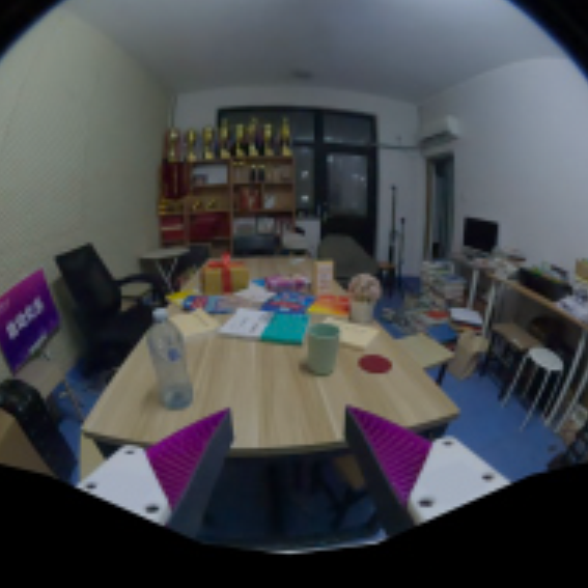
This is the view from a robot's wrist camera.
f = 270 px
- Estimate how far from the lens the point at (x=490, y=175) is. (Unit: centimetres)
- Approximately 215.8cm
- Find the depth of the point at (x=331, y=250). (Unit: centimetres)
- Approximately 339.7cm
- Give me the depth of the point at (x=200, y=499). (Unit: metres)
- Approximately 0.081m
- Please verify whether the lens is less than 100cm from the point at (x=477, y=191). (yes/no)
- No
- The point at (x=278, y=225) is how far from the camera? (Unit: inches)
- Approximately 142.6in
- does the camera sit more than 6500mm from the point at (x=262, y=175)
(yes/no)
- No
